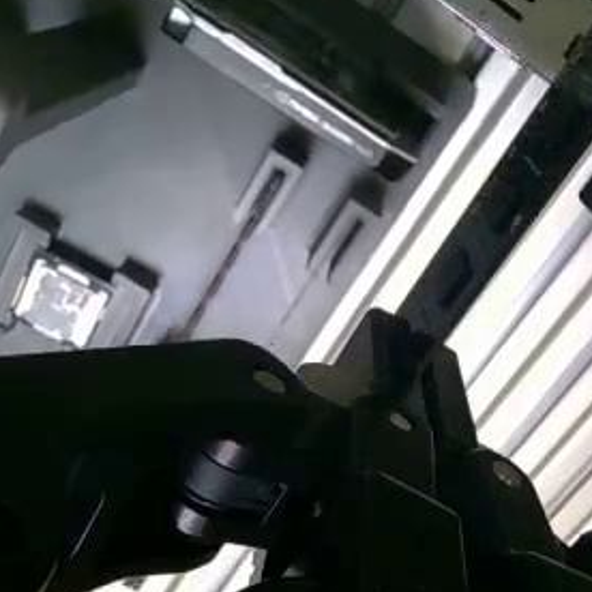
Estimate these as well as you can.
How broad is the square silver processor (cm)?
Around 3.6 cm.
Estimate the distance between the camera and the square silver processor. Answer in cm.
Around 36.3 cm.
